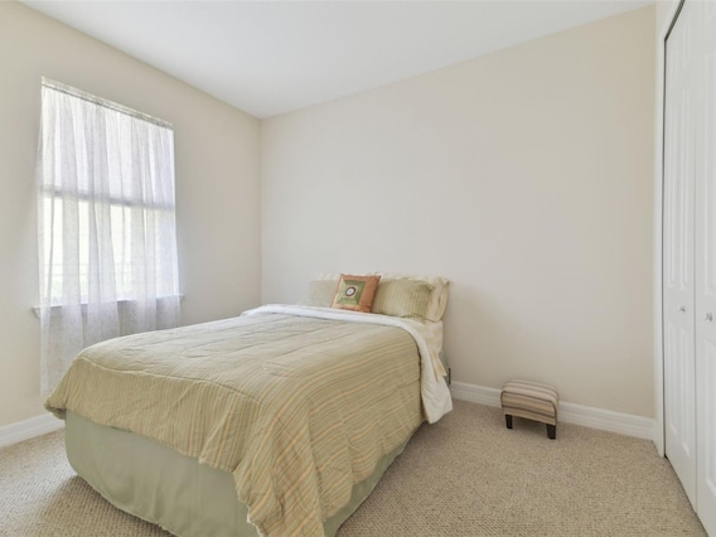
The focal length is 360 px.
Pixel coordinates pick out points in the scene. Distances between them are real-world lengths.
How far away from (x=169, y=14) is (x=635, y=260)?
3.37 meters

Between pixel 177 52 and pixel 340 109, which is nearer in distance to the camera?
pixel 177 52

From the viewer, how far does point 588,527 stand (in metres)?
1.45

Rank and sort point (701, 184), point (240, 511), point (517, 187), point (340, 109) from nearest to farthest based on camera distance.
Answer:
1. point (240, 511)
2. point (701, 184)
3. point (517, 187)
4. point (340, 109)

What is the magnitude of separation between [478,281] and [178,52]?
289 centimetres

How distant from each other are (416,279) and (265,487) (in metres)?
2.01

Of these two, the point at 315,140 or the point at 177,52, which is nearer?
the point at 177,52

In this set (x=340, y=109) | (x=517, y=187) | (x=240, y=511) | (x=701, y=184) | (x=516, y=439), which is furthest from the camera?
(x=340, y=109)

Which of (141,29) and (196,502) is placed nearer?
(196,502)

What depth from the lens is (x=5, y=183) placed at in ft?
7.04

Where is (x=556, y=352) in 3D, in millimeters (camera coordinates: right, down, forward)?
(1390, 587, 2486)

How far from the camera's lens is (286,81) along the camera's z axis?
3147mm

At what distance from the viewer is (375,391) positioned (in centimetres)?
166

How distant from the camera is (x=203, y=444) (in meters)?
1.25

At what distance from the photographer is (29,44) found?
224 cm

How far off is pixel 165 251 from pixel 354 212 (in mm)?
1659

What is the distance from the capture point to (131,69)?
9.14 feet

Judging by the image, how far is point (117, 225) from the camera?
2.64 meters

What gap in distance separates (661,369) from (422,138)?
7.43 ft

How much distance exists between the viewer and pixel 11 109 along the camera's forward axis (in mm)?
2172

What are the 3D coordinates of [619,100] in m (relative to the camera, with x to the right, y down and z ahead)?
(1.68, -1.08, 2.28)

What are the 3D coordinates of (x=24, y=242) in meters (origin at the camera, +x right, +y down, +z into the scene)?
(-2.08, -0.16, 2.22)

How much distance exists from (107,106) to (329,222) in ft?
6.35
